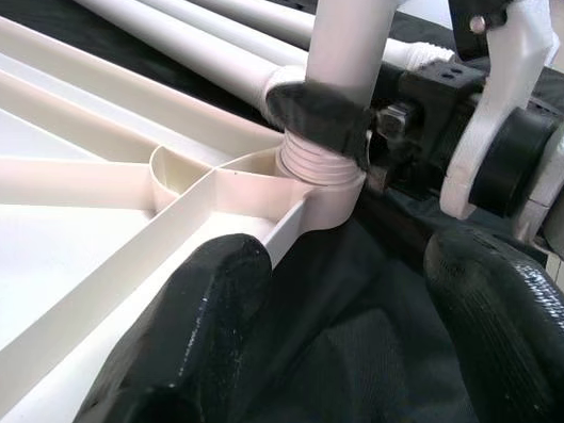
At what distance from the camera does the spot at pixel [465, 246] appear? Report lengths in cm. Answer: 8.2 cm
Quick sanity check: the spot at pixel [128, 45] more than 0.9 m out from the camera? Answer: No
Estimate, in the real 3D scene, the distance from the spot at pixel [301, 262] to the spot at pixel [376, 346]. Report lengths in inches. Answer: 2.4 in
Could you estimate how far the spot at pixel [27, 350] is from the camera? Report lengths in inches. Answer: 5.8 in
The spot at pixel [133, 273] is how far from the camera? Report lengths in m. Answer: 0.183 m
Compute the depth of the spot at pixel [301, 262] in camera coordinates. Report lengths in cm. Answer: 23.0 cm
